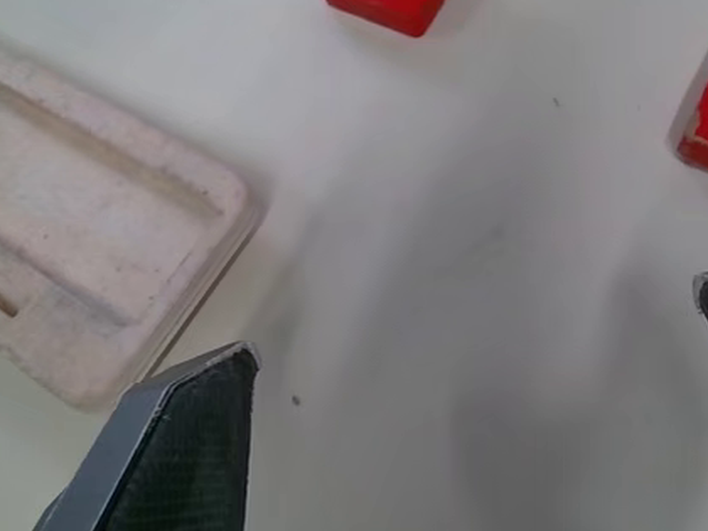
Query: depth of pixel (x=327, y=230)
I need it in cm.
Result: approx. 14.9 cm
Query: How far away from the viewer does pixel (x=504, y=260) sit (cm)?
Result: approx. 13.9 cm
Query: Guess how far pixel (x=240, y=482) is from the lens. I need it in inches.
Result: approx. 3.6 in
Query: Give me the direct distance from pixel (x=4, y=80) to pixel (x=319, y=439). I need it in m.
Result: approx. 0.120 m
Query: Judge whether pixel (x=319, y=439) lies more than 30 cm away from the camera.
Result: no
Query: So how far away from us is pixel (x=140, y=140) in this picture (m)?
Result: approx. 0.155 m
